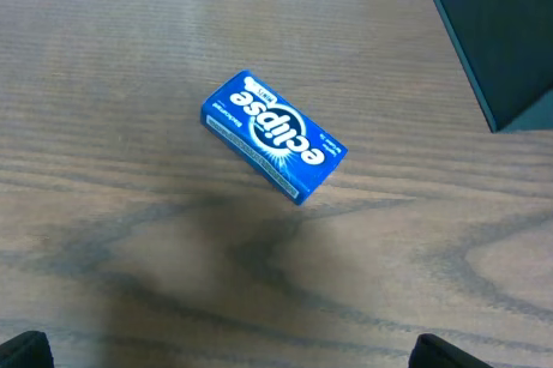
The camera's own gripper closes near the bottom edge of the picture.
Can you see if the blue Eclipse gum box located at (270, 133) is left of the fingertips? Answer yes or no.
no
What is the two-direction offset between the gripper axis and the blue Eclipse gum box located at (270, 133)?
right by 0.9 in / up by 0.8 in
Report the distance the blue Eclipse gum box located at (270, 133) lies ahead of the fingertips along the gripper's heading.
5.4 in
